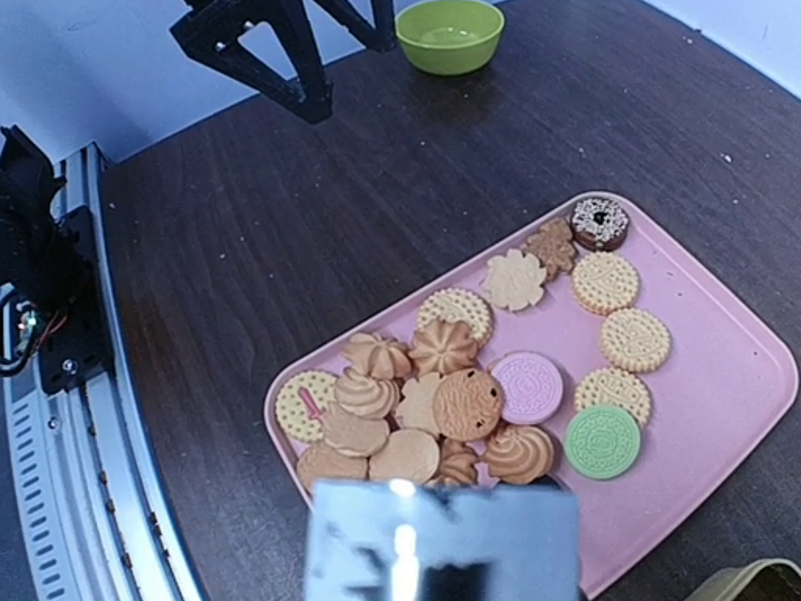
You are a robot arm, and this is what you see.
To sit at the horizontal centre of the frame, the pink tray seen at [726, 384] should move left.
Compared with the tan cookie seen at [635, 340], the jaws are further to the left in the image.
